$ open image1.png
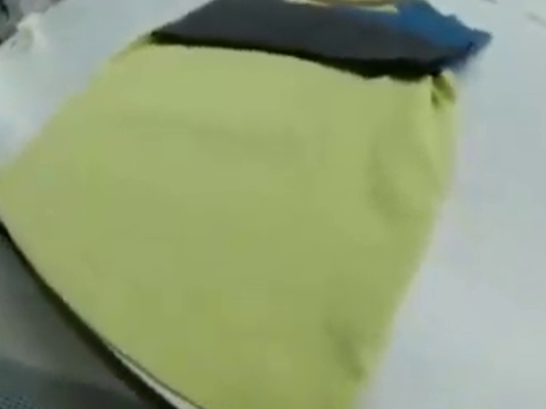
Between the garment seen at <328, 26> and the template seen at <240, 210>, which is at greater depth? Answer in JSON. {"answer": "garment"}
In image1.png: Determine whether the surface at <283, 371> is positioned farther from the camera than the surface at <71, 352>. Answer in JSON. {"answer": false}
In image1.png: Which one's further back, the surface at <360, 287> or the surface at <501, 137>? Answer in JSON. {"answer": "surface at <501, 137>"}
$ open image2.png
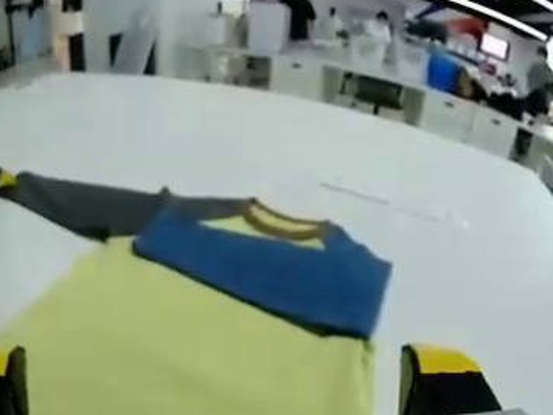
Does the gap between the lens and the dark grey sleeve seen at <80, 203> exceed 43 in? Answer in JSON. {"answer": false}
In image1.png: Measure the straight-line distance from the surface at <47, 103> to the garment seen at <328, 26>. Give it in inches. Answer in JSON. {"answer_in": 13.2}
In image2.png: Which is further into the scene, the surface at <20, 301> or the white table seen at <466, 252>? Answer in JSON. {"answer": "white table seen at <466, 252>"}
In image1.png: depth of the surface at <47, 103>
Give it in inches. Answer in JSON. {"answer_in": 13.7}
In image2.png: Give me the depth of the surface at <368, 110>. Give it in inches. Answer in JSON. {"answer_in": 127.4}
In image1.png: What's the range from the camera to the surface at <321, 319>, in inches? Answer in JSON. {"answer_in": 5.2}
